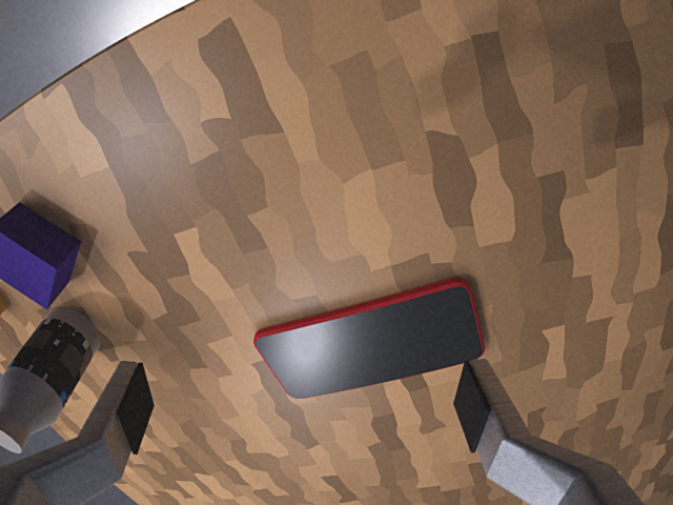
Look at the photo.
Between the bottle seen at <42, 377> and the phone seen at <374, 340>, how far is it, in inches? 9.0 inches.
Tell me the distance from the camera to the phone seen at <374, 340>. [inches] 11.2 inches.
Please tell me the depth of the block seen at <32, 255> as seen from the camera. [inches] 9.2 inches.
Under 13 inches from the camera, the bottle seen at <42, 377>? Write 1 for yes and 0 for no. 1
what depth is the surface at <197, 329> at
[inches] 11.9 inches.
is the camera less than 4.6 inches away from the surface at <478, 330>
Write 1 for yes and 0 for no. 0
